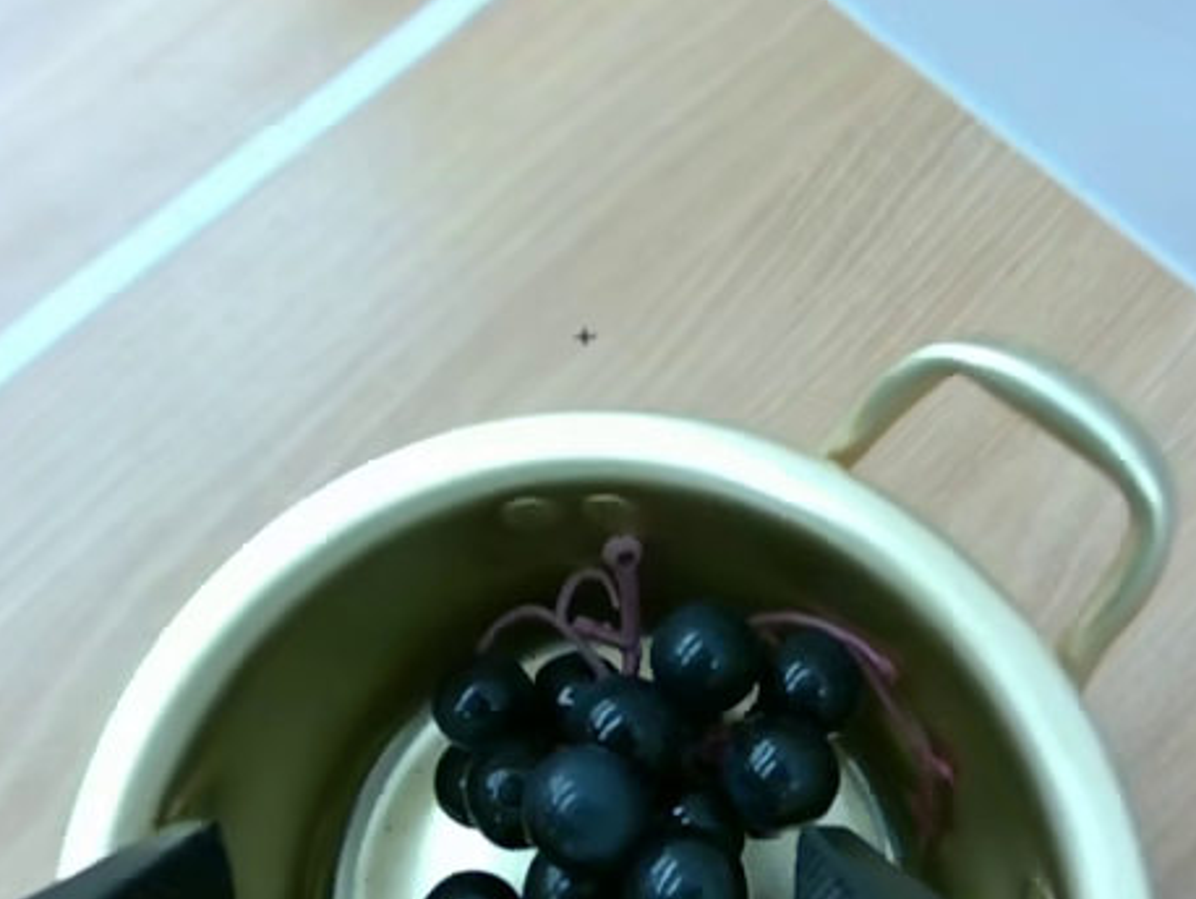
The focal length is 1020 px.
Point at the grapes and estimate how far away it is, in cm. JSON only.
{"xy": [620, 824], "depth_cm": 15.0}
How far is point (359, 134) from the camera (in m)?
0.276
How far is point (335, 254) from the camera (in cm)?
26.7
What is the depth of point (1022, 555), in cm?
23.2
